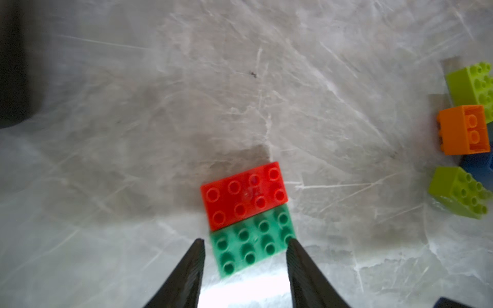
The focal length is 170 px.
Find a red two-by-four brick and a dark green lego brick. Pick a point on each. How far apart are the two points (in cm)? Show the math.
Red two-by-four brick: at (237, 197), depth ≈ 13.3 cm
Dark green lego brick: at (249, 241), depth ≈ 13.4 cm
Offset across the image ≈ 3.3 cm
Depth offset = 13.4 − 13.3 = 0.1 cm
Distance = √(offset across the image² + depth offset²) = √(3.3² + 0.1²) = 3.3 cm
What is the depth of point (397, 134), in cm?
18.9
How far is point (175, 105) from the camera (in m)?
0.144
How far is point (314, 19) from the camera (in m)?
0.177
